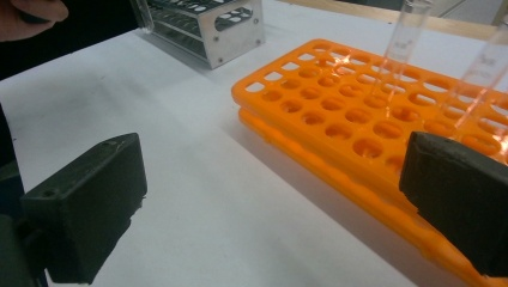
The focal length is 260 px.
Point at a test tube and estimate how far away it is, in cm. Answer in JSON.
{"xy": [415, 12], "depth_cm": 14.6}
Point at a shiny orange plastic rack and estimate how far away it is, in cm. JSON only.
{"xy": [310, 109], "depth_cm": 19.8}
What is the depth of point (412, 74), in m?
0.215
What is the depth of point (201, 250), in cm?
18.2
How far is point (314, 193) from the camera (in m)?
0.203
